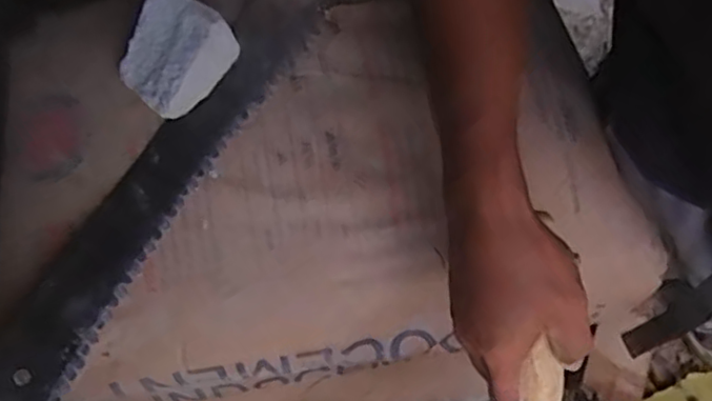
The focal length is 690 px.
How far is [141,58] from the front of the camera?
56.5 centimetres

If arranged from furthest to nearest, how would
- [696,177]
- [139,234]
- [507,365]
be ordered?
1. [139,234]
2. [696,177]
3. [507,365]

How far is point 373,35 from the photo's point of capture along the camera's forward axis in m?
0.597

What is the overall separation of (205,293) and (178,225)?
0.190 feet

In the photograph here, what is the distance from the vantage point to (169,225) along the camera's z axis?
0.541 metres

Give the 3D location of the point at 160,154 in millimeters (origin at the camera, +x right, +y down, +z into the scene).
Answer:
(-162, -38, 562)

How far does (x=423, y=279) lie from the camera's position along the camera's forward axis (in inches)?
22.38

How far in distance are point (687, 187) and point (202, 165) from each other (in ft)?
1.183

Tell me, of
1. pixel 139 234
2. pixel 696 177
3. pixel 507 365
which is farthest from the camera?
pixel 139 234

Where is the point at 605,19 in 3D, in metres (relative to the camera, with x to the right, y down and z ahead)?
(0.579, -0.422, 1.667)

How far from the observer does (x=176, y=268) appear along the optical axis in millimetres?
536

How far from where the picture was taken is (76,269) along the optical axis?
0.518 m

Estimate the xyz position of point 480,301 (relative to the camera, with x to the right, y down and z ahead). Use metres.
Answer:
(0.074, 0.061, 0.421)

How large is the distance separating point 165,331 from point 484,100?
30.8 centimetres

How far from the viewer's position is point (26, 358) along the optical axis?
49.8 centimetres

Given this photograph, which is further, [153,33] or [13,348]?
[153,33]

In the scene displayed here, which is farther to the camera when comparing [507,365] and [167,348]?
[167,348]

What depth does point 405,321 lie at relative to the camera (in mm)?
579

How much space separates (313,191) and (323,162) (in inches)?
1.00

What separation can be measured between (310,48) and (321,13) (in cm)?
3.8

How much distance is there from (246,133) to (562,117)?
0.274 meters

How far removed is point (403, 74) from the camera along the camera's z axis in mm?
595

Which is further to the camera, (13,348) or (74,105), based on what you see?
(74,105)
